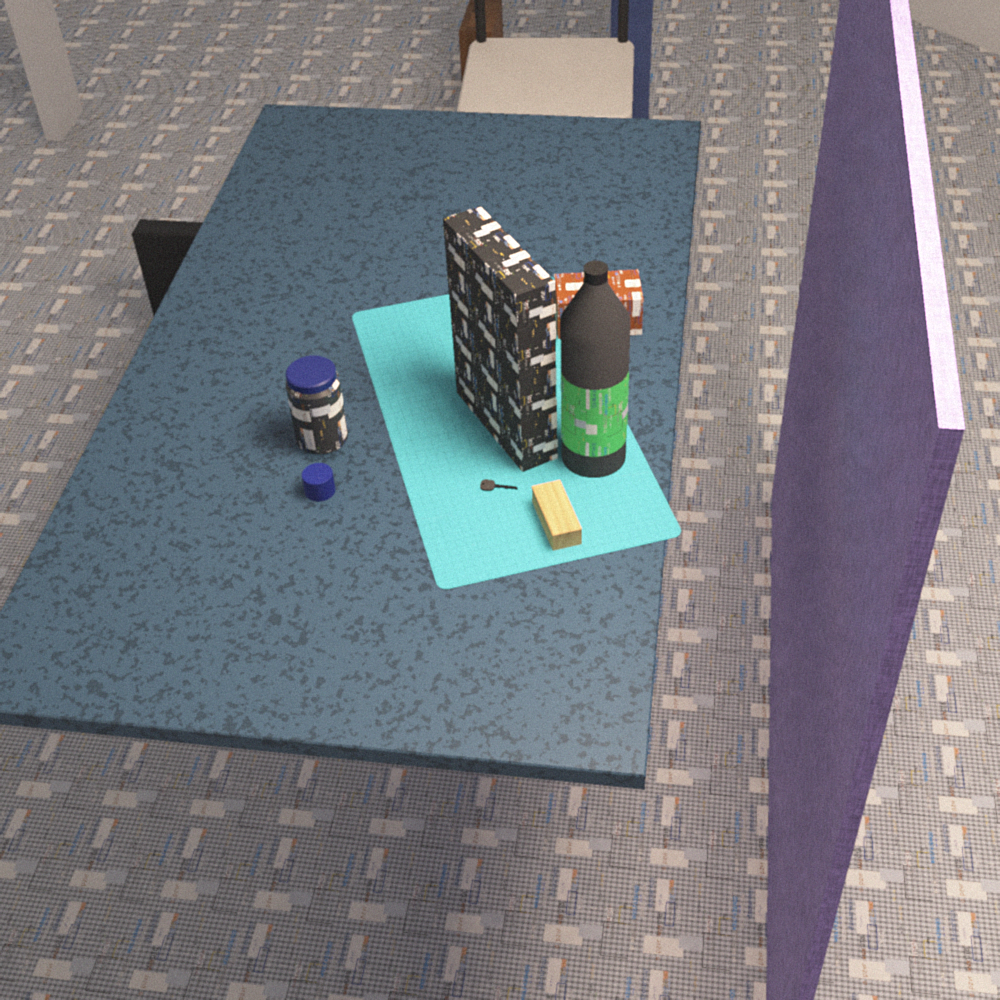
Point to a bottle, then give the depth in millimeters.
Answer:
[594,377], 1739 millimeters

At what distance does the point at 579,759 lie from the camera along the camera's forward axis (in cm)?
154.7

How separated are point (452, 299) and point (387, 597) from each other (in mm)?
423

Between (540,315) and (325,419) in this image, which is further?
(325,419)

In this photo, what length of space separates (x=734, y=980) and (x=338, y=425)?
3.859 feet

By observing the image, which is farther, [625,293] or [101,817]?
[101,817]

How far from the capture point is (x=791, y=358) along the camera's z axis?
2835mm

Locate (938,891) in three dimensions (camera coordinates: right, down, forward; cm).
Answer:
(76.6, 68.4, 242.5)

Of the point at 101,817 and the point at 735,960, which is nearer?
the point at 735,960

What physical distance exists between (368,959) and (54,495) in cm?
141.5

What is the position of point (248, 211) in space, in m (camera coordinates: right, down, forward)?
(-0.427, -0.490, 2.357)

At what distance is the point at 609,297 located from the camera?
5.544 feet

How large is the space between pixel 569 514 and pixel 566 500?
26 mm

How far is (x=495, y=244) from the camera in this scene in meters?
1.743

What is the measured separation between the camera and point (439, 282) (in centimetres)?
219.2

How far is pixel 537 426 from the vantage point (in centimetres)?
183.2

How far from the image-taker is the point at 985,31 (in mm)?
4513

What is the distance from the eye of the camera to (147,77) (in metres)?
4.634

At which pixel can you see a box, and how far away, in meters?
(503,336), 1.752 meters
